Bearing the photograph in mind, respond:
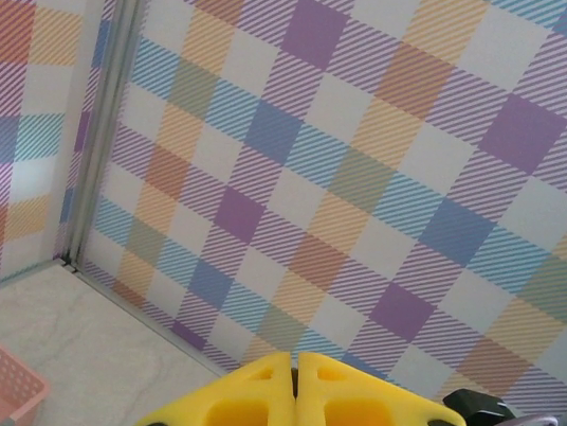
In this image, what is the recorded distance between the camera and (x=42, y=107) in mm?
721

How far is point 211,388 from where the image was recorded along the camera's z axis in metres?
0.075

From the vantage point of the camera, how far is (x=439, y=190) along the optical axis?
25.76 inches

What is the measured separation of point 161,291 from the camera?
931mm

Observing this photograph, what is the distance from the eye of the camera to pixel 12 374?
0.609 metres

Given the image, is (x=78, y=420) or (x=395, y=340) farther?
(x=395, y=340)

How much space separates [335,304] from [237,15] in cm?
53.8

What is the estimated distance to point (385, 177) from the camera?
2.233ft

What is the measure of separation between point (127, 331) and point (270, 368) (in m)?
0.840

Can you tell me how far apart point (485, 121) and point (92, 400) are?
0.760 meters

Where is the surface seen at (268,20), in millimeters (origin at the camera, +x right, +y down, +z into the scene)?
(-25, -314, 682)

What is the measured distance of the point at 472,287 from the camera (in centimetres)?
67.6

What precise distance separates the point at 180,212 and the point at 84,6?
395mm

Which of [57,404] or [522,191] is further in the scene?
[57,404]

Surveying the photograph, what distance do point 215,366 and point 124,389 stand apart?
199 mm

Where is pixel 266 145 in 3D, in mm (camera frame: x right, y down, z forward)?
(-31, -120, 745)

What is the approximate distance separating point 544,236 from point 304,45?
47.7cm

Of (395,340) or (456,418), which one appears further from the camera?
(395,340)

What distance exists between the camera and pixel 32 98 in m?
0.694

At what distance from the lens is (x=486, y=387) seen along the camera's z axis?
0.711m

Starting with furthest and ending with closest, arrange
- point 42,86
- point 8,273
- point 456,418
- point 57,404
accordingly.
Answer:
1. point 8,273
2. point 42,86
3. point 57,404
4. point 456,418

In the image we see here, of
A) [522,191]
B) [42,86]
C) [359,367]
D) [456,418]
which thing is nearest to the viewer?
[456,418]

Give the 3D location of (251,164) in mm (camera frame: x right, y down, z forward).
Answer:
(-59, -88, 766)
